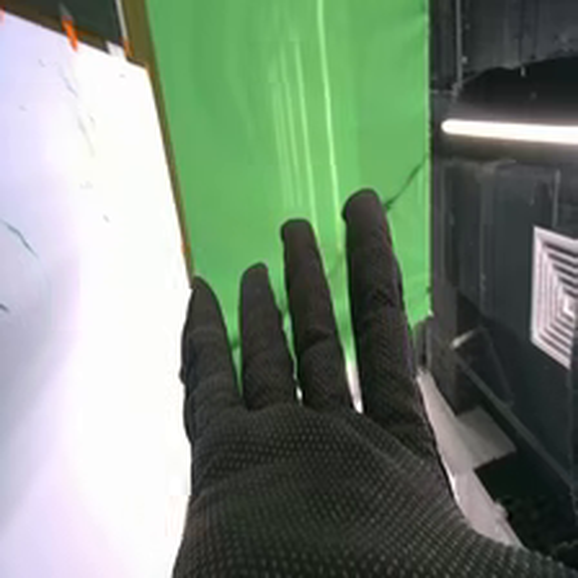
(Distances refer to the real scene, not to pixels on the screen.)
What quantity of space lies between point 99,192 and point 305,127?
3.443 feet

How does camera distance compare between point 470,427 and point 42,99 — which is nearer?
point 42,99

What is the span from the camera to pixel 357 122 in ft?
4.117

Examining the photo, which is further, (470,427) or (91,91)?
(470,427)

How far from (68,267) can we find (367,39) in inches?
48.66

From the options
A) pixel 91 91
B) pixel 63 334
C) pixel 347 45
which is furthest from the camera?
pixel 347 45

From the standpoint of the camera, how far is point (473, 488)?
2.853 meters

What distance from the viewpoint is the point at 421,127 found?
129.7 centimetres

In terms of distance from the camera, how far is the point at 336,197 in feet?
4.240

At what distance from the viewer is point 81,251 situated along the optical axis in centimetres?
23.2

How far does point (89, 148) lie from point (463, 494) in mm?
3479

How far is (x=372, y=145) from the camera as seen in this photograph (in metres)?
1.278

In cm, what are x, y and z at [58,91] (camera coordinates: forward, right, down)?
(22.8, -18.5, -8.7)

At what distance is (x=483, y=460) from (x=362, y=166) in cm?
258.2

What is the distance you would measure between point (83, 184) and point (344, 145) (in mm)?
1133

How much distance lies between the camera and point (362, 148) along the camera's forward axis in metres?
1.275

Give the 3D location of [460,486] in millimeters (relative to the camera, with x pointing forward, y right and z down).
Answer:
(2939, 1715, 1142)

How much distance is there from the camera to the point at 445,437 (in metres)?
3.214

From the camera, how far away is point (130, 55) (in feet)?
1.281

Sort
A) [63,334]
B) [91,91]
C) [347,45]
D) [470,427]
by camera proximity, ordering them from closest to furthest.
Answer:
1. [63,334]
2. [91,91]
3. [347,45]
4. [470,427]

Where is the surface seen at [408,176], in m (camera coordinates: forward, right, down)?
(1.326, 0.534, -0.283)

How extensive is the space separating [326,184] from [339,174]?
0.062 metres

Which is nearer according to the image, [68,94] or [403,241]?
[68,94]
